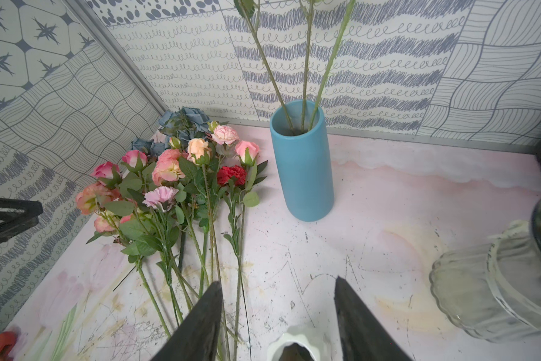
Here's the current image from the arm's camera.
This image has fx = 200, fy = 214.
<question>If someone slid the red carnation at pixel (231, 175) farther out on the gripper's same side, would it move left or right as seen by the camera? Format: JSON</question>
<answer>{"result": "left"}</answer>
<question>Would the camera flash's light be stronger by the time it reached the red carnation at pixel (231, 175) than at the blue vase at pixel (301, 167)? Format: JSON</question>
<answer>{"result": "no"}</answer>
